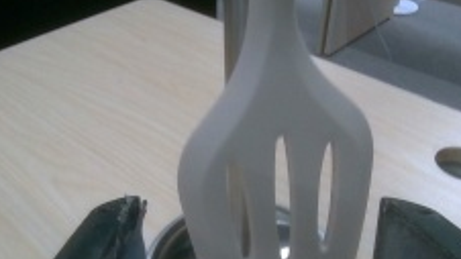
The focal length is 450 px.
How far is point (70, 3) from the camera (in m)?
1.002
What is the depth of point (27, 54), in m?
0.577
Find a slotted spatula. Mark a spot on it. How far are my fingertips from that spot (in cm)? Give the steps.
Where the fingertips would meet: at (252, 223), depth ≈ 11.2 cm
Slotted spatula: at (280, 105), depth ≈ 14.2 cm
Ahead = object depth - fingertip depth = 14.2 - 11.2 = 3.0 cm
Right of the fingertips ≈ 1.1 cm
Down from the fingertips ≈ -3.6 cm
Total distance = √(ahead² + right² + down²) = √(3.0² + 1.1² + (-3.6)²) = 4.8 cm
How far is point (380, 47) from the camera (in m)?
1.872
